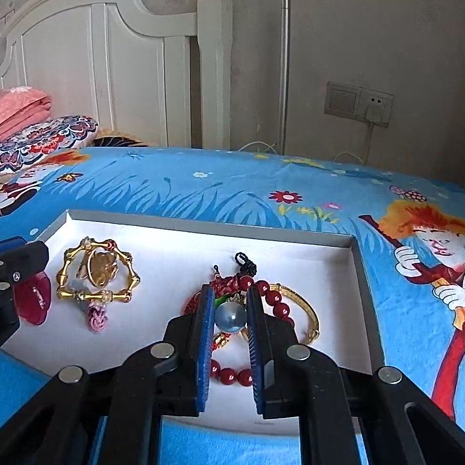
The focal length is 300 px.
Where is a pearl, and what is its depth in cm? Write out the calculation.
Location: (229, 316)
Edges: (230, 300), (230, 333)
Apparent size = 333 - 300 = 33 px
Actual size ≈ 1.4 cm
Distance from the camera = focal length * actual size / apparent size = 300 * 1.4 / 33 = 12.7 cm
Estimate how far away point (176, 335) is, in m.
0.088
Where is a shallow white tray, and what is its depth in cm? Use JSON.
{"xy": [176, 255], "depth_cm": 26.7}
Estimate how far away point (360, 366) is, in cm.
16.9
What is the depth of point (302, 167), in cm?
44.1
